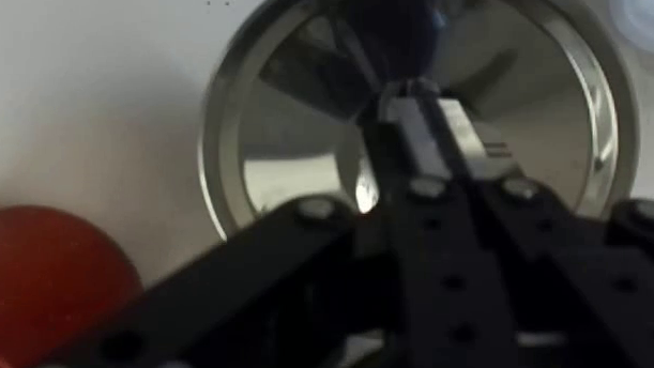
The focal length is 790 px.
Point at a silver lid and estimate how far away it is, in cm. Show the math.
Position in the image: (442, 15)
Edge pixels: (208, 94), (625, 71)
Span in the image = √((625 − 208)² + (94 − 71)²) = 418 px
Actual span ≈ 9.4 cm
Depth = focal length × actual span / span in the image = 790 × 9.4 / 418 = 17.8 cm
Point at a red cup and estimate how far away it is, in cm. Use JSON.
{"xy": [28, 277], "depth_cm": 24.6}
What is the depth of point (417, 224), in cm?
11.8
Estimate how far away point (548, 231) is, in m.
0.117
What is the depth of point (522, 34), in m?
0.175
